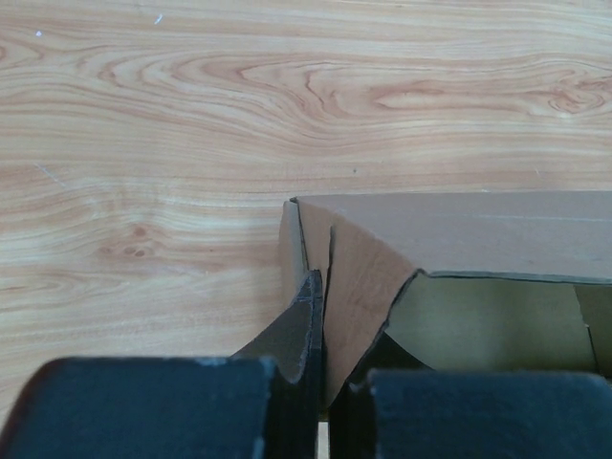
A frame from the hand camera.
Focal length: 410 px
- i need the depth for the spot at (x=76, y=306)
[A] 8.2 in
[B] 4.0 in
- A
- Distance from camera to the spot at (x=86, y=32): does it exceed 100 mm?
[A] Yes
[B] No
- A
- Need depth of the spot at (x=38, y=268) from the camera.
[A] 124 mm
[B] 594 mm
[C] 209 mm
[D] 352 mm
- C
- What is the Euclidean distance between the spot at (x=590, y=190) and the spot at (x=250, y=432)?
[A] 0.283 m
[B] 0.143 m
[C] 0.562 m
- A
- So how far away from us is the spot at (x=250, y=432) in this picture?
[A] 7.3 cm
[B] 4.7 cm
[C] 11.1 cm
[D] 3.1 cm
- D
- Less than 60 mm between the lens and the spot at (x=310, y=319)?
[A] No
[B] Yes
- A
